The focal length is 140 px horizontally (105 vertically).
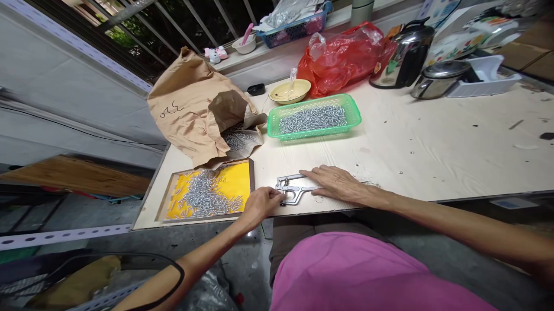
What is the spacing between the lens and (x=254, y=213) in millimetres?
258

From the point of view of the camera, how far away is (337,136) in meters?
0.428

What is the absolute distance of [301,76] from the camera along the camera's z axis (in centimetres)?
55.1

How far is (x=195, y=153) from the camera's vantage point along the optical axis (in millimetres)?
550

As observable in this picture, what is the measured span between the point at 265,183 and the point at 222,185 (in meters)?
0.151

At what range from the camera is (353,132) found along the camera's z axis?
0.418 m

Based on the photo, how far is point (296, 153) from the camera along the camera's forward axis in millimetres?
440

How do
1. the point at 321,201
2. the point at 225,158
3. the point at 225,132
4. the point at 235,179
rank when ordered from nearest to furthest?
the point at 321,201
the point at 235,179
the point at 225,158
the point at 225,132

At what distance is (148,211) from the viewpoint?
1.697 ft

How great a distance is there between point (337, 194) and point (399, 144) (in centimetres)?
26.3

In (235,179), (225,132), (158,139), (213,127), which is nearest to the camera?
(213,127)

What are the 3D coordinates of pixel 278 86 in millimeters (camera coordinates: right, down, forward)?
(-8, -394, 587)

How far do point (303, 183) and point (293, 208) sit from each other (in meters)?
0.088

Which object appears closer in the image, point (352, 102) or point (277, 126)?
point (352, 102)

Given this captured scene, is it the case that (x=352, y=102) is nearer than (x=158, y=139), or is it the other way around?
(x=352, y=102)

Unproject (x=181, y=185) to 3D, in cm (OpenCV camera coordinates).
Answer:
(-37.3, 15.0, 51.4)

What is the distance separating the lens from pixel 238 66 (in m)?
0.628

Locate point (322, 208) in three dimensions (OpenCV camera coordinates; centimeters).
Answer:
(10.4, 17.0, 33.3)

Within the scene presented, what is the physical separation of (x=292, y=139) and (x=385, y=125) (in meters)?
0.278

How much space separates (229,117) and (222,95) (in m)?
0.119

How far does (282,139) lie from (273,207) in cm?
27.7

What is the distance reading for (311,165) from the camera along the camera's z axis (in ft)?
1.314

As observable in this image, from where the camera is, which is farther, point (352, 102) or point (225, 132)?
point (225, 132)
